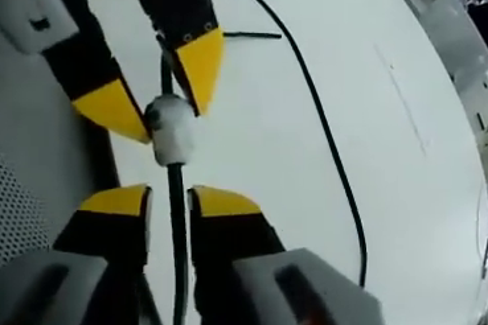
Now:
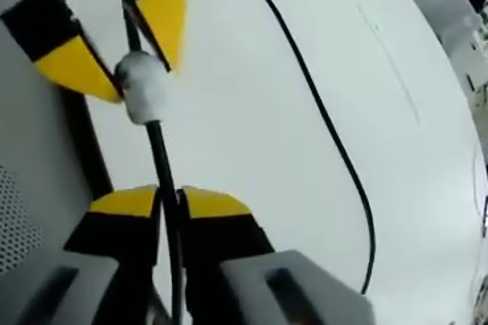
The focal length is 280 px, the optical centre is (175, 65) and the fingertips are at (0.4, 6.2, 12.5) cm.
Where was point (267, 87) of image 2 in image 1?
[283, 126]
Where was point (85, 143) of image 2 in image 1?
[102, 164]
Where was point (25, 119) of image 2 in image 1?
[43, 133]
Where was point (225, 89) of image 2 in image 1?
[244, 125]
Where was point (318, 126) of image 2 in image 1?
[327, 165]
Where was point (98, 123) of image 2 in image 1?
[117, 148]
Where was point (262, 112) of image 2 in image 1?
[276, 150]
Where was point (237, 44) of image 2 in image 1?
[258, 81]
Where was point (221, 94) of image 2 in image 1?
[240, 130]
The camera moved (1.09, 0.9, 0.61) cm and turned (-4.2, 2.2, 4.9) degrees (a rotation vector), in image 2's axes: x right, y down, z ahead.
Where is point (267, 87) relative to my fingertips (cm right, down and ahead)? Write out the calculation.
Same point in image 1: (283, 126)
Lens distortion: small
Without the rotation = (283, 126) rotated by (4.2, -2.2, -4.9) degrees = (273, 95)
Parallax in y = 95 - 87 = 8 px, too small to triangulate
Depth by eye ≈ 31.7 cm
Right of the camera ≈ 10.9 cm
Down from the camera ≈ 2.6 cm
Offset = (right, down, depth) - fingertips = (10.9, 2.6, 31.7) - (0.4, 6.2, 12.5) = (10.5, -3.6, 19.2) cm
Between the fingers? no
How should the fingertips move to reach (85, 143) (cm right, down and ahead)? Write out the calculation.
Same point in image 1: (102, 164)
Lens distortion: too large to triangulate
Depth by eye ≈ 23.0 cm
Right of the camera ≈ -7.9 cm
Down from the camera ≈ 6.8 cm
Offset = (right, down, depth) - fingertips = (-7.9, 6.8, 23.0) - (0.4, 6.2, 12.5) = (-8.3, 0.6, 10.5) cm
Between the fingers? no
